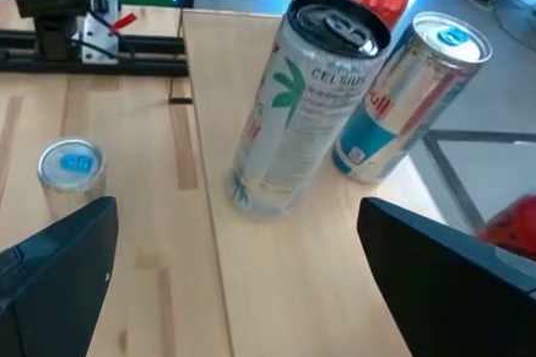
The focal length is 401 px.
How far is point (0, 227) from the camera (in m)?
0.415
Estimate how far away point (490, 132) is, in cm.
199.6
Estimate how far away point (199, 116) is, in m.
0.362
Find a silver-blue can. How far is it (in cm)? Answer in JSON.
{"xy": [409, 93], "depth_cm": 26.7}
